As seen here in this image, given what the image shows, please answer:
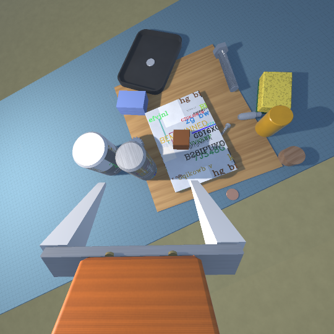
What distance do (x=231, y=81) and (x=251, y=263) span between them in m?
0.959

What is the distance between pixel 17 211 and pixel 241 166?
580mm

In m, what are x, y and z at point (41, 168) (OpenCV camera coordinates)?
(-0.350, 0.004, 0.415)

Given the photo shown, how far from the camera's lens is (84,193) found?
392mm

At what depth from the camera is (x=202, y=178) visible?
0.362 metres

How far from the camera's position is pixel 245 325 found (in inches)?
34.18

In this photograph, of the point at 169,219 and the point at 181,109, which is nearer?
the point at 169,219

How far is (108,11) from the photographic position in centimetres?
137.5

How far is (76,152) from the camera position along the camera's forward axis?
0.970 feet

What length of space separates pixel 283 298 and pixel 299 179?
63.5 centimetres

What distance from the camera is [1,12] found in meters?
1.511

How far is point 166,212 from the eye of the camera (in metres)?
0.369

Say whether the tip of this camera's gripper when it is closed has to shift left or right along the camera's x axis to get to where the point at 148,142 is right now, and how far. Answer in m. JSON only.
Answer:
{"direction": "left", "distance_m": 0.030}

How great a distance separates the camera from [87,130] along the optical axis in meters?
0.426

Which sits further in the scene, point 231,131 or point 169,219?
point 231,131

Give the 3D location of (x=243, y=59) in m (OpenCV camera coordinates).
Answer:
(0.194, -0.278, 0.428)

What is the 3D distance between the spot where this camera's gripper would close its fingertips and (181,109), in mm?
292

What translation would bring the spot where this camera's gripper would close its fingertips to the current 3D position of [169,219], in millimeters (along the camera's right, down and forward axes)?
(24, 105, 206)

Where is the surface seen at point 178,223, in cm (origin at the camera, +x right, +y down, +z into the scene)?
(2.4, 12.7, 36.2)

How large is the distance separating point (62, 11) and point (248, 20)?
74.42 inches

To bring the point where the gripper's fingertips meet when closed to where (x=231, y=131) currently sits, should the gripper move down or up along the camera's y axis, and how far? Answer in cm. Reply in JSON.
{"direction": "up", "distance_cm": 10.1}

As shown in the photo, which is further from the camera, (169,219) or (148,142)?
(148,142)

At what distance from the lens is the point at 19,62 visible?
1.358 metres

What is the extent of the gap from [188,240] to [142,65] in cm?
91.4

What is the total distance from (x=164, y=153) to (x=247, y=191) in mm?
203
